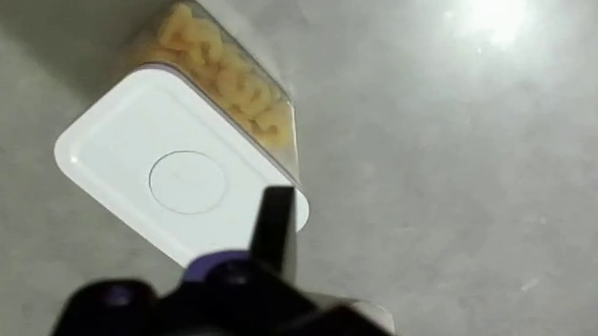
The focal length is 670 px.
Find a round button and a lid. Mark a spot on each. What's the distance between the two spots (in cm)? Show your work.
Round button: at (188, 179), depth ≈ 44.8 cm
Lid: at (151, 149), depth ≈ 43.4 cm
Offset in the image plane ≈ 2.9 cm
Depth offset = 44.8 − 43.4 = 1.4 cm
Total distance = √(offset in the image plane² + depth offset²) = √(2.9² + 1.4²) = 3.2 cm
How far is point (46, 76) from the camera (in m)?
0.577
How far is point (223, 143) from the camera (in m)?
0.435
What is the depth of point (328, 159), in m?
0.646
